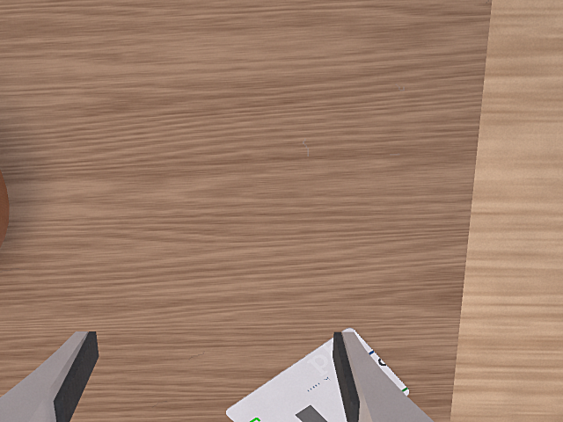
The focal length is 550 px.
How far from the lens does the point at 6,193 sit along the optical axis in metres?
0.251

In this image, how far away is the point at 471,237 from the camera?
269 millimetres

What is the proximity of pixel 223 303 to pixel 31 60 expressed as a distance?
14.3 cm

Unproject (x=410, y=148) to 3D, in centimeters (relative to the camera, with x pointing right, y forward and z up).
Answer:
(5.7, 25.1, 2.8)

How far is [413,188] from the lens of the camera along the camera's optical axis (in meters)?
0.259

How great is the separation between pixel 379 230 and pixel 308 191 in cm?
4.0

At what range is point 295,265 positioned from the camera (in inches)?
10.67

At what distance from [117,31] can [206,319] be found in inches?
5.67

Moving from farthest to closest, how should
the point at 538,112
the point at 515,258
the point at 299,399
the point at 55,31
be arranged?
the point at 299,399 > the point at 515,258 > the point at 538,112 > the point at 55,31

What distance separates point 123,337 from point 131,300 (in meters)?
0.023

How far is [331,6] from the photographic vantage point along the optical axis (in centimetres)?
22.8

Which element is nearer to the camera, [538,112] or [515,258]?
[538,112]

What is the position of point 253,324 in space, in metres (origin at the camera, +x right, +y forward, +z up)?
(-0.014, 0.283, -0.058)

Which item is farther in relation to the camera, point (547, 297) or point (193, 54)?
point (547, 297)

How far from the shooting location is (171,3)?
0.225 meters

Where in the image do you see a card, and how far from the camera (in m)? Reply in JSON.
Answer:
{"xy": [303, 390], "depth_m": 0.298}

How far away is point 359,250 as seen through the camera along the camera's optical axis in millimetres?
269

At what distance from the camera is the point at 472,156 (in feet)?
0.833
